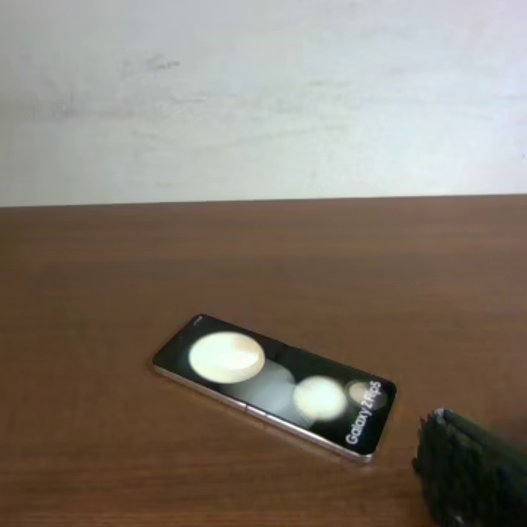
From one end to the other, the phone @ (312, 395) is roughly 16.8cm.
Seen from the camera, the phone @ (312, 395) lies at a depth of 32.2cm.
